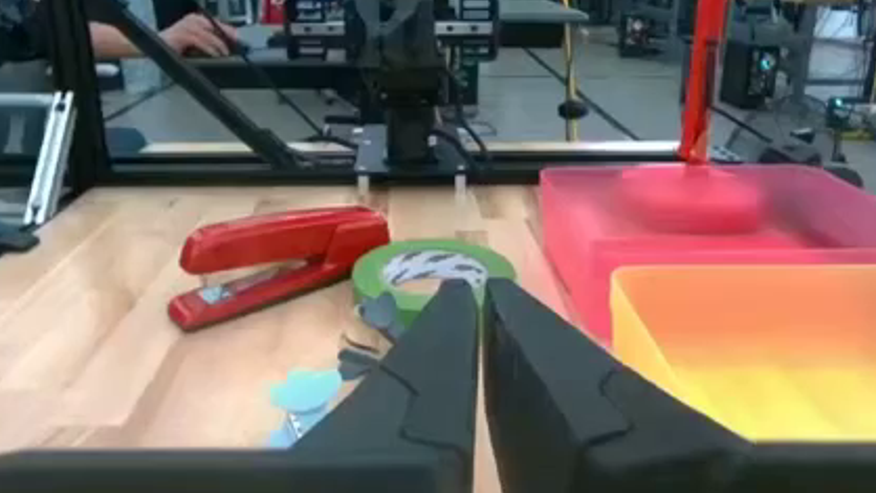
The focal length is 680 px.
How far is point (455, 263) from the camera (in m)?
0.53
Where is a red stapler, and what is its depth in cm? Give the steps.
Position in the image: (321, 240)
Edge pixels: (262, 216), (286, 298)
Size in the image = sqrt((286 - 262)**2 + (298 - 216)**2) = 85 px
True size ~ 6.4 cm
Distance from the camera = focal length * true size / size in the image = 680 * 6.4 / 85 = 51.2 cm
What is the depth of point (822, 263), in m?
0.43
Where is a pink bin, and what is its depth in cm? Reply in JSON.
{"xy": [782, 217], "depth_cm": 62.4}
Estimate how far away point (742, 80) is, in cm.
476.3
